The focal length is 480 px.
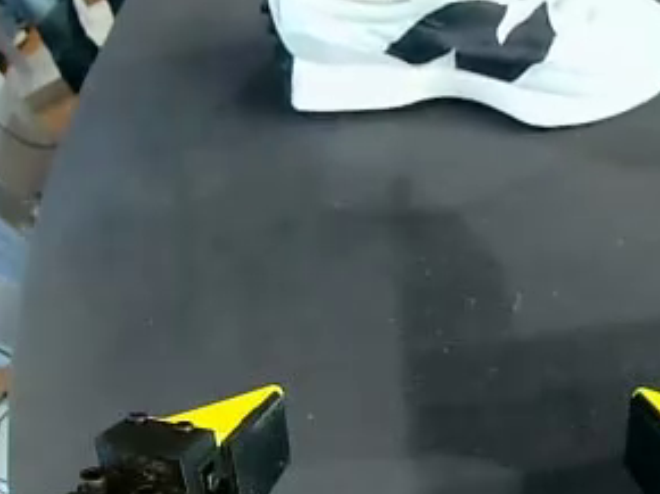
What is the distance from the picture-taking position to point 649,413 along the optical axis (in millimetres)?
87

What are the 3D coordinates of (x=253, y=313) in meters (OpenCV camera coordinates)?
(-0.045, 0.038, 0.274)

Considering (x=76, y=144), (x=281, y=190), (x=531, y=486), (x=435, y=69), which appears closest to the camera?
(x=531, y=486)

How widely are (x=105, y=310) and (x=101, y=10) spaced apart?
76.61 inches

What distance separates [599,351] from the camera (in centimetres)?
21.9

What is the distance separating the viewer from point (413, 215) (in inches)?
10.84

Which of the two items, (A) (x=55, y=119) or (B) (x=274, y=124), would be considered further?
(A) (x=55, y=119)

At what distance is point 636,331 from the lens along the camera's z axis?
217 mm

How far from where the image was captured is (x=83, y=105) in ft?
1.288

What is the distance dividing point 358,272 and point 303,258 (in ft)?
0.111

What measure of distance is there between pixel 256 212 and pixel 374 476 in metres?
0.170

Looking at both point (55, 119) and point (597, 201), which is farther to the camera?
point (55, 119)

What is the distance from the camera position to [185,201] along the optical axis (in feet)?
1.040

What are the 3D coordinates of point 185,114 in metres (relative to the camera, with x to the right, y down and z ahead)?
(-0.116, -0.098, 0.352)

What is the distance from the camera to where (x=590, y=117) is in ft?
0.880

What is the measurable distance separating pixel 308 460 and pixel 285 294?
0.305 ft

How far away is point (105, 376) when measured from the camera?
27.9 cm

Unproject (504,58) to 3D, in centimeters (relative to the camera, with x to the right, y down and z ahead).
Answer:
(9.7, -11.0, 24.8)

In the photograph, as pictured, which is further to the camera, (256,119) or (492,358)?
(256,119)

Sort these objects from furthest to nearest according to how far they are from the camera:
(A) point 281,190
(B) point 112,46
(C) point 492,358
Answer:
(B) point 112,46 > (A) point 281,190 > (C) point 492,358

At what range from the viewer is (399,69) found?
272 millimetres

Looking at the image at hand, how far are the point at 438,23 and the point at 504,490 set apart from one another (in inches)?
9.81

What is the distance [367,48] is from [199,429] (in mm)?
228
